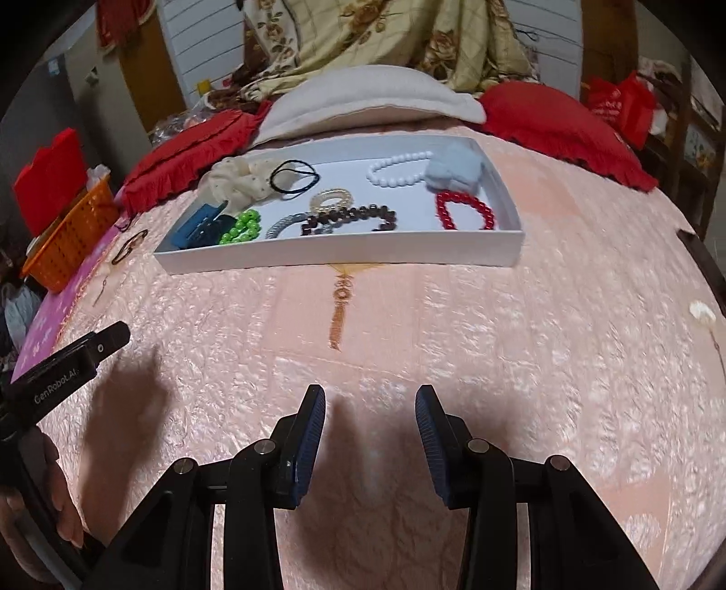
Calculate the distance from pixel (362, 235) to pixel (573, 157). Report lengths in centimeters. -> 39.4 centimeters
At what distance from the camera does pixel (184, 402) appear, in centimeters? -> 16.0 centimeters
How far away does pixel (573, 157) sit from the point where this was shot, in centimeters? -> 28.8 centimeters
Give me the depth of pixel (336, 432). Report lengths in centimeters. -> 14.0 centimeters
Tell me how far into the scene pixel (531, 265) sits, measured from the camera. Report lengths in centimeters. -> 18.8 centimeters
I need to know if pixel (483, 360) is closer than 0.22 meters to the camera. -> yes
